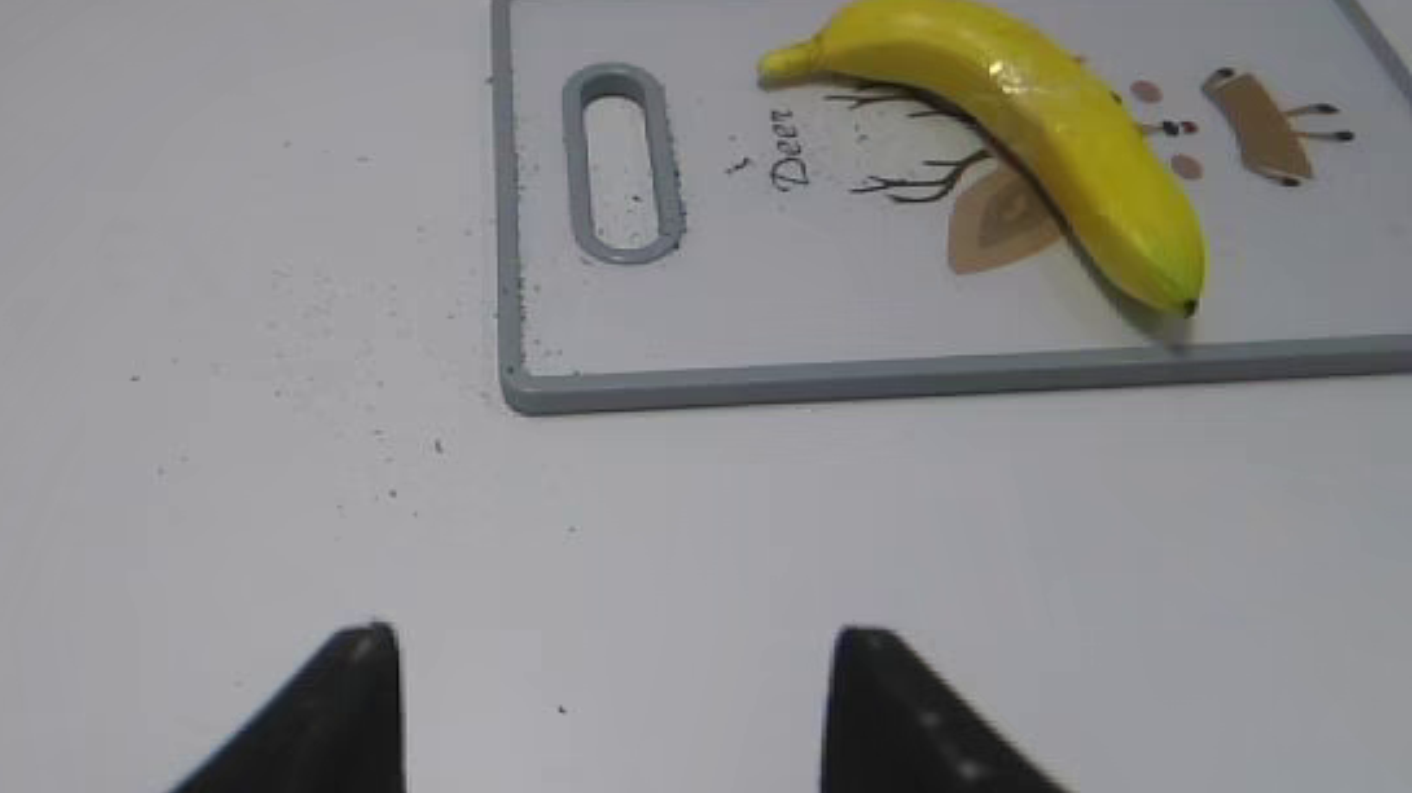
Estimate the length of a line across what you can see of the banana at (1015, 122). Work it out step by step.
True size ~ 15.7 cm
Endpoints: (834, 17), (1202, 231)
Size in pixels = sqrt((1202 - 834)**2 + (231 - 17)**2) = 426 px
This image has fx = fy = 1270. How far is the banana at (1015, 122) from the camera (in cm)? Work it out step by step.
Depth = focal length * true size / size in pixels = 1270 * 15.7 / 426 = 46.8 cm
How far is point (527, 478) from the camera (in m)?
0.397
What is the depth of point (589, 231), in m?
0.457
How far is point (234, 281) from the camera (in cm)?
45.4
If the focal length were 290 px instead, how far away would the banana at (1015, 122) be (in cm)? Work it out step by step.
Depth = focal length * true size / size in pixels = 290 * 15.7 / 426 = 10.7 cm
